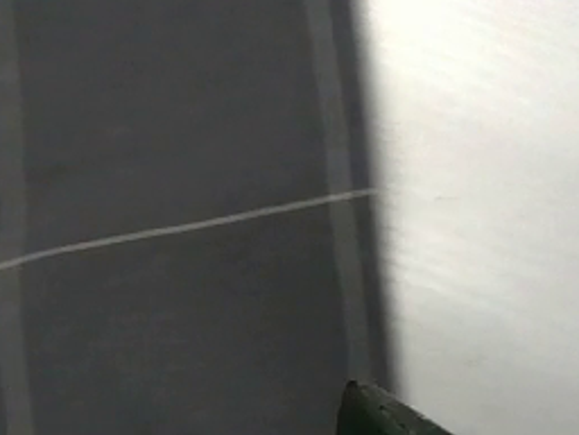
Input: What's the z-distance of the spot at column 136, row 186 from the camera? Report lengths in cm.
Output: 26cm
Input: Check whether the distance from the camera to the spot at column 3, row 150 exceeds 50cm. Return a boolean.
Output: False
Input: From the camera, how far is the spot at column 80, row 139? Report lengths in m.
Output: 0.26m
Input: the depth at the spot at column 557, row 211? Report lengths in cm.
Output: 25cm
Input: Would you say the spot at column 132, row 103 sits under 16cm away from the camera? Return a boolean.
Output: False
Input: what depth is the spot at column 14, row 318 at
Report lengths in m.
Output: 0.25m
